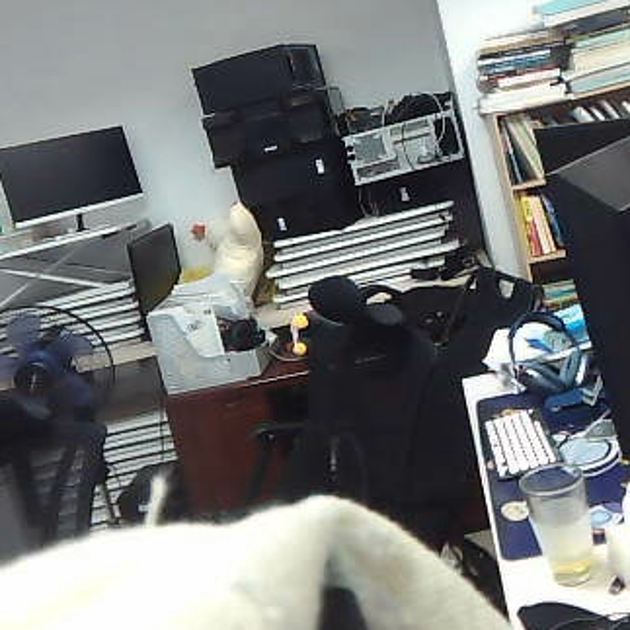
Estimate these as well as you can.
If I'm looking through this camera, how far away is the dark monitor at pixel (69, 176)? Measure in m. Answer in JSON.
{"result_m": 3.668}
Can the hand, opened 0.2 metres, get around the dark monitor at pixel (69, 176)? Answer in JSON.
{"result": false}
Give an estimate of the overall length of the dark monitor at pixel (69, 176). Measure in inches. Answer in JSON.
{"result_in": 20.6}
